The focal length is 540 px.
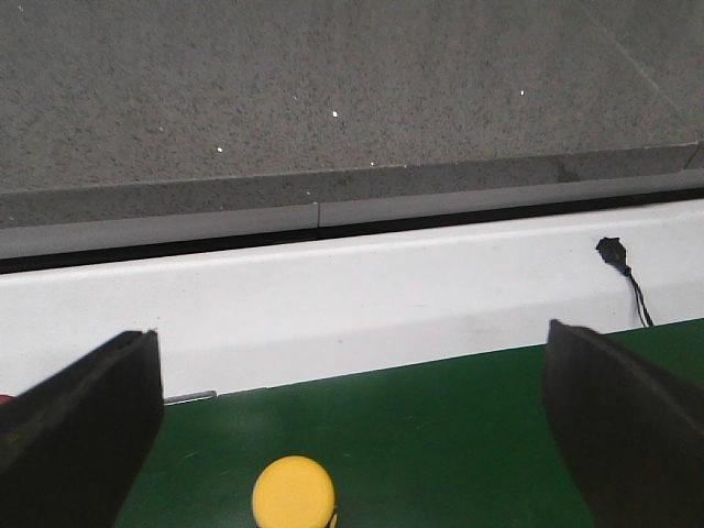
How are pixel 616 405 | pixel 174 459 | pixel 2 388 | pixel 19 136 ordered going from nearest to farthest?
pixel 616 405 → pixel 174 459 → pixel 2 388 → pixel 19 136

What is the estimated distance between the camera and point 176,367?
43.4 centimetres

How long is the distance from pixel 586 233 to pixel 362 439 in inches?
13.73

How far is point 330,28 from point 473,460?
477 millimetres

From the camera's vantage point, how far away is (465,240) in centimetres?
54.6

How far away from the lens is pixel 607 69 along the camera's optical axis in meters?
0.592

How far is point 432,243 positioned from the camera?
54.0 cm

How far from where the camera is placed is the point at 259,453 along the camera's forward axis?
0.331 meters

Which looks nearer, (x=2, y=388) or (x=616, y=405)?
(x=616, y=405)

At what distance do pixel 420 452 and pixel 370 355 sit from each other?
0.122 meters

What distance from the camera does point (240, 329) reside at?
1.514 feet

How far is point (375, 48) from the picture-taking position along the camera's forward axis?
0.592m

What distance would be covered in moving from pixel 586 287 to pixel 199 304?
14.14 inches

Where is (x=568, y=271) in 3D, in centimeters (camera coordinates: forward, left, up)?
(52.7, -20.9, -3.1)

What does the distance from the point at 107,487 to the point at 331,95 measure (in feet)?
1.600

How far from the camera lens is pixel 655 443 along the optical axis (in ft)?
0.232

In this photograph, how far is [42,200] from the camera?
0.431m

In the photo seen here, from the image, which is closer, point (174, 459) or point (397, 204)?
point (174, 459)

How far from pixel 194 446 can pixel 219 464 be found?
20 mm

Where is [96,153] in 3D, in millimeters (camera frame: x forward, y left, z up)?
(455, 215, 72)

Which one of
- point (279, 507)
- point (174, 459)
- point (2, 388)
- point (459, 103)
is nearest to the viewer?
point (279, 507)

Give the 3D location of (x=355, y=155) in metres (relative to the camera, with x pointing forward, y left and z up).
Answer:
(0.476, -0.003, 0.074)
